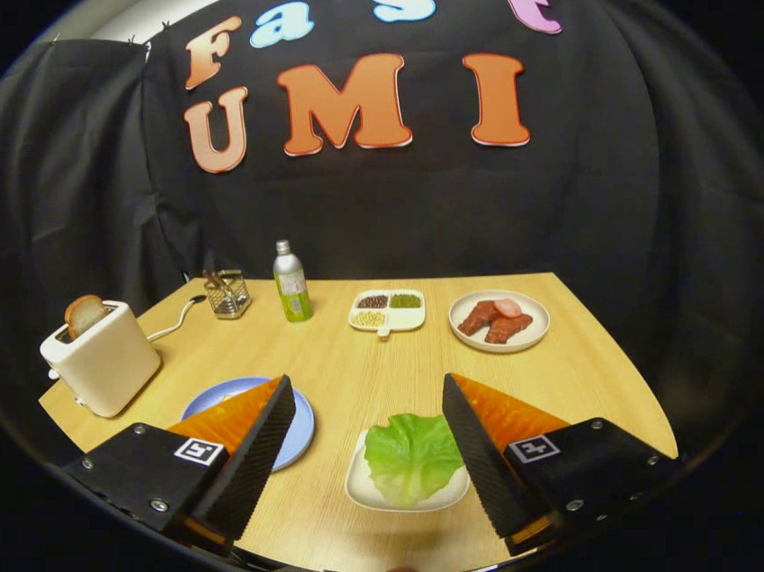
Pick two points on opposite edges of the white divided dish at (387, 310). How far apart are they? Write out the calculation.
True span: about 17.1 cm
Opposite edges: (348, 312), (425, 312)
Span in the image = 425 - 348 = 77 px
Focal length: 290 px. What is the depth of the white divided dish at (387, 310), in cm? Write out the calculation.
Distance from the camera = focal length * true span / span in the image = 290 * 17.1 / 77 = 64.4 cm
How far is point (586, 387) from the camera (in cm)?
34.5
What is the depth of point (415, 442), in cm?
29.8
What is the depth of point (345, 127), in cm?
74.6
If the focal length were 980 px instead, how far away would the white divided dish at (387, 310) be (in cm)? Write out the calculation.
Distance from the camera = focal length * true span / span in the image = 980 * 17.1 / 77 = 217.6 cm
